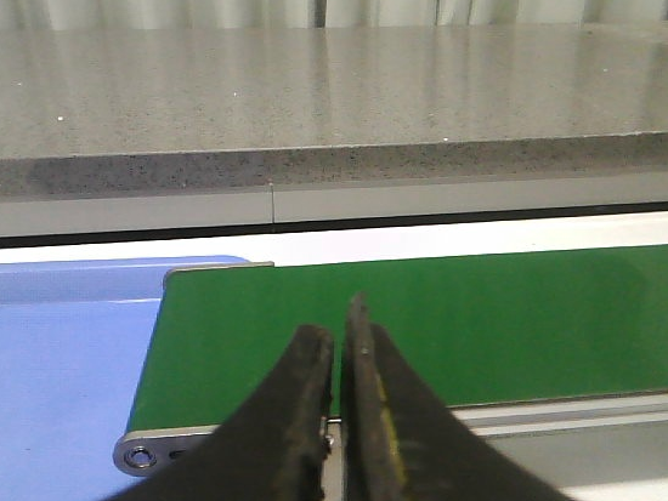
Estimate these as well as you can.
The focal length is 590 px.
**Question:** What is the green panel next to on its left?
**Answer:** The green panel is next to a smooth blue surface.

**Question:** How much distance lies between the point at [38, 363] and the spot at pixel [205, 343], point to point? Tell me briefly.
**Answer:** roughly 16.4 centimetres

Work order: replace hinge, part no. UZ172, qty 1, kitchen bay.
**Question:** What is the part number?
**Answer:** The part number is UZ172.

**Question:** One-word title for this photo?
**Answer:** Workspace

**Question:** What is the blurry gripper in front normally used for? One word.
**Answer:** Grasping

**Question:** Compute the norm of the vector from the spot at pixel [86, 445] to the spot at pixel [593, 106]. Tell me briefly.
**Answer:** Somewhere around 61.8 centimetres.

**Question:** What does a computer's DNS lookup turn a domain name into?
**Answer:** An IP address

